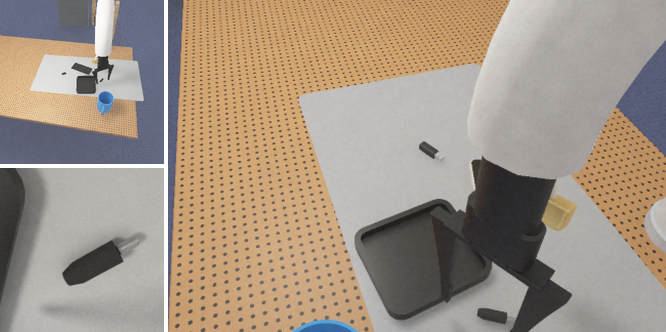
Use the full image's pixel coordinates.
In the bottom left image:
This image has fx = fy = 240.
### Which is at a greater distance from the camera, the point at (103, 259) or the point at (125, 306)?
The point at (125, 306)

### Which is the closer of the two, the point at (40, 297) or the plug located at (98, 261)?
The plug located at (98, 261)

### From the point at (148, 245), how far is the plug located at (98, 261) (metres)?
0.031 metres

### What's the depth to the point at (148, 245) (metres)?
0.126 metres

